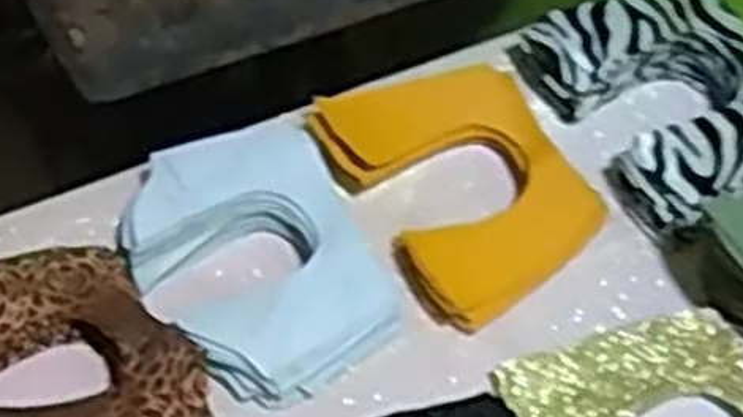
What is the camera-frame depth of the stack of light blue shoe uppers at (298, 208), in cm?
66.5
